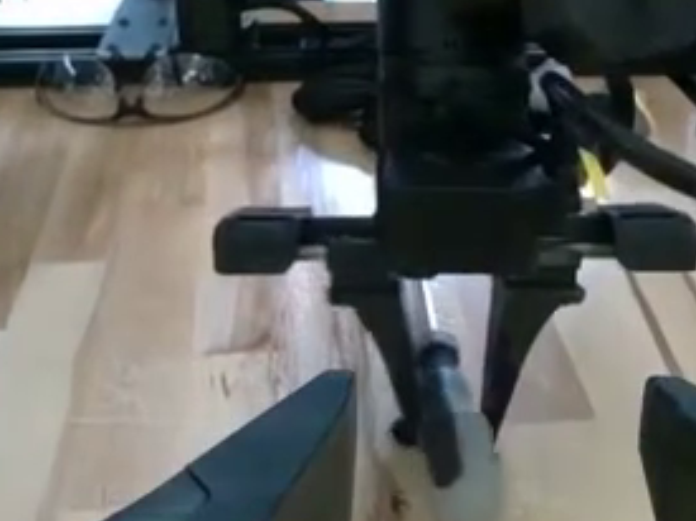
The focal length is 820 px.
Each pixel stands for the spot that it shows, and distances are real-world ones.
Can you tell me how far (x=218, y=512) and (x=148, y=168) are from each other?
47.5cm

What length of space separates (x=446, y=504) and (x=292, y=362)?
10.7 cm

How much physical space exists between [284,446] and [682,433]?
0.139 ft

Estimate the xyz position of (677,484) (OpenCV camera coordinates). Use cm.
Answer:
(3.7, 2.5, 8.8)

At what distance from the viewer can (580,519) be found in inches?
12.10

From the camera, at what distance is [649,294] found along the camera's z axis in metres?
0.421

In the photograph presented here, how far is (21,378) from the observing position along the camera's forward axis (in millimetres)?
370

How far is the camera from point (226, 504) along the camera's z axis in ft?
0.230

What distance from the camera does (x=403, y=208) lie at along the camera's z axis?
248 mm

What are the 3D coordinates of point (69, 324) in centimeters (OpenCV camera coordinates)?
(-13.3, 3.1, 40.1)

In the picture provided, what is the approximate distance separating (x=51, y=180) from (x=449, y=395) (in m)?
0.308

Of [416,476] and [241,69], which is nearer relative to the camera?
[416,476]

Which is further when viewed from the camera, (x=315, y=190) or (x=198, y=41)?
(x=198, y=41)

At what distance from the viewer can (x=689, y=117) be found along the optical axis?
592 mm

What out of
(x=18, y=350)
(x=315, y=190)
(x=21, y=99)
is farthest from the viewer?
(x=21, y=99)

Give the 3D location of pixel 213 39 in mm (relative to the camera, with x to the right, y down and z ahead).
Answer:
(-97, -162, 611)

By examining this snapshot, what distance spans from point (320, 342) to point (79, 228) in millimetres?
166

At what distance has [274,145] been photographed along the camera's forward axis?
0.550 meters

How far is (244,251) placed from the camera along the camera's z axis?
1.006 ft

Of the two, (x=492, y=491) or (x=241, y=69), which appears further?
(x=241, y=69)

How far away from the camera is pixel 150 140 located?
0.552 m

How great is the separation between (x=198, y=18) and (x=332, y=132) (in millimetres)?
137

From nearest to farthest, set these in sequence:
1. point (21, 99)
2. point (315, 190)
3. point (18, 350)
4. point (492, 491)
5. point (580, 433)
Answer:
point (492, 491)
point (580, 433)
point (18, 350)
point (315, 190)
point (21, 99)
